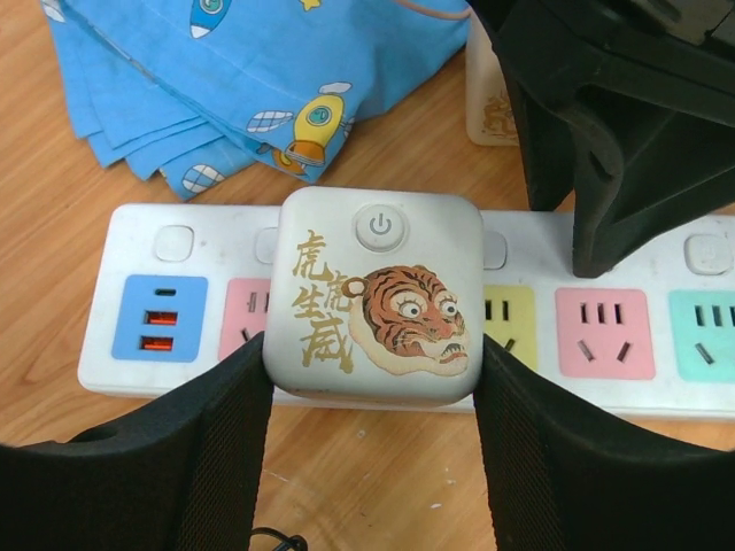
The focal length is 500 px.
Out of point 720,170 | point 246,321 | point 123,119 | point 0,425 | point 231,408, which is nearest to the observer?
point 231,408

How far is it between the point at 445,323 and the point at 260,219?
0.106 meters

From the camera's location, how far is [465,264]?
0.128 m

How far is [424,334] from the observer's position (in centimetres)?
12.3

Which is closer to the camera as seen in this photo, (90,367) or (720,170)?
(720,170)

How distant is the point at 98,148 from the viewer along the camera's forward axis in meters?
0.248

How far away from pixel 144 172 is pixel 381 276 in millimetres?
167

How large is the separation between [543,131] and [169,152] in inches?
6.83

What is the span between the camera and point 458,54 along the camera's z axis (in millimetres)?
256

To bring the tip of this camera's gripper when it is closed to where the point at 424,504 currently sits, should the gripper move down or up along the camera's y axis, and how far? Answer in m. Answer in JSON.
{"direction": "down", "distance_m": 0.070}

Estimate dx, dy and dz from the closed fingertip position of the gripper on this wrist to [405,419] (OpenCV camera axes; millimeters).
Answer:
(13, 39, 54)

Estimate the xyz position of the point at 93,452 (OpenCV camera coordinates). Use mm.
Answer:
(-33, 21, 59)

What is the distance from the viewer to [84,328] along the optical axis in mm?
226

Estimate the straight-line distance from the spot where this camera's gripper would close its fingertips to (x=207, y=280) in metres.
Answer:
0.083

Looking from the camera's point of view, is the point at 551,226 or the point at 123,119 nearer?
the point at 551,226

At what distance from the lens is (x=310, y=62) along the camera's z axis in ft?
0.787

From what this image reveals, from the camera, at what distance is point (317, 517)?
0.194 m

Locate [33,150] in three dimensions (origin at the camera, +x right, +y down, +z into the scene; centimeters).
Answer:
(-17.2, -6.4, 25.9)

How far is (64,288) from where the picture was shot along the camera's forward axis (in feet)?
0.765

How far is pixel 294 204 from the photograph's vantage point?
13.7cm

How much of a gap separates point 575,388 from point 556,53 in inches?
4.98

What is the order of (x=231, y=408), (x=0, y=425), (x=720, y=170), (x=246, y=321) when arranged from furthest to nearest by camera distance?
(x=0, y=425)
(x=246, y=321)
(x=720, y=170)
(x=231, y=408)

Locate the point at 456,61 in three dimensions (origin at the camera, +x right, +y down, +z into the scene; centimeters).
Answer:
(4.6, -11.1, 25.5)

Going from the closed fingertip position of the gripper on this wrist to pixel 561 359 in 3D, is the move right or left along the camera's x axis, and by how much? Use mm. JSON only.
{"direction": "right", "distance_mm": 67}

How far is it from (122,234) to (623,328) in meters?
0.199

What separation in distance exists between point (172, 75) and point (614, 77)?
22.5 centimetres

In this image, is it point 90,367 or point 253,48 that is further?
point 253,48
